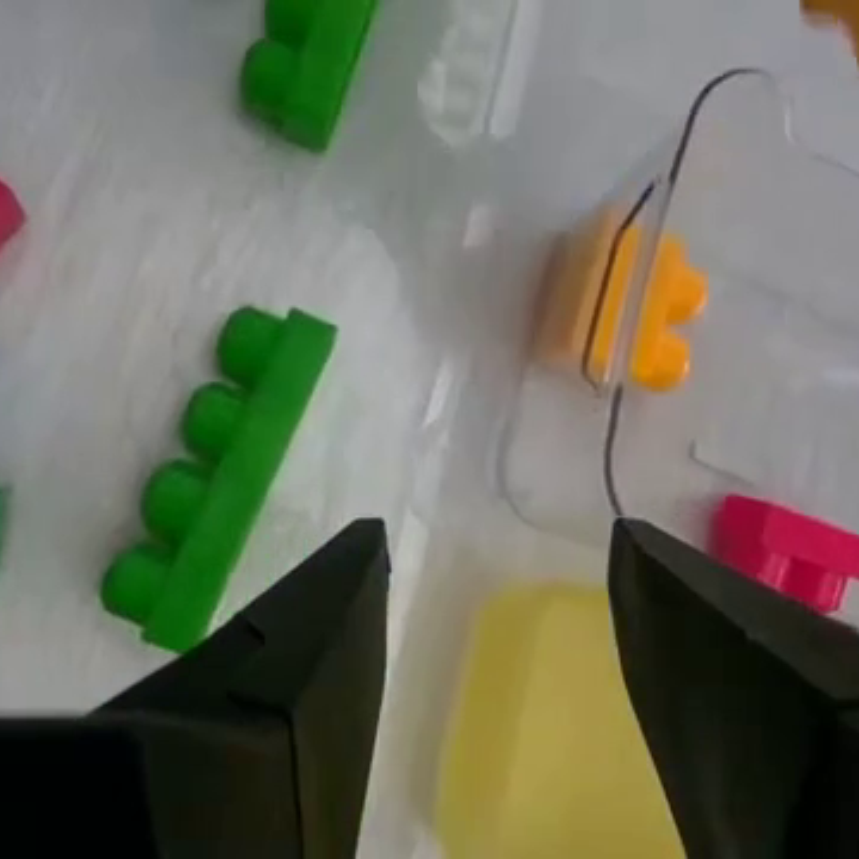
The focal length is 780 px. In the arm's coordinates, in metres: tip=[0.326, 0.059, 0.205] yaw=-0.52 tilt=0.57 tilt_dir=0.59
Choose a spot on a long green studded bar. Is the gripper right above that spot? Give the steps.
Long green studded bar: pixel (223, 473)
Going straight down, the gripper lands at: (301, 550)
Gap right in the image ≈ -0.033 m
Gap up in the image ≈ 0.027 m
Image right, in the arm's axes = (cos(yaw), sin(yaw)) = (cos(-0.52), sin(-0.52)) = (0.868, -0.497)
Image up, in the arm's axes = (-sin(yaw), cos(yaw)) = (0.497, 0.868)
Move = gap right · image right + gap up · image up = -0.033 · (0.868, -0.497) + 0.027 · (0.497, 0.868) = (-0.015, 0.040) m
New position = tip + move = (0.326, 0.059) + (-0.015, 0.040) = (0.311, 0.099) m
Distance to move = √((-0.015)² + 0.040²) = 0.043 m
Lined up (within 0.02 m)? 0.043 ≥ 0.02, so no
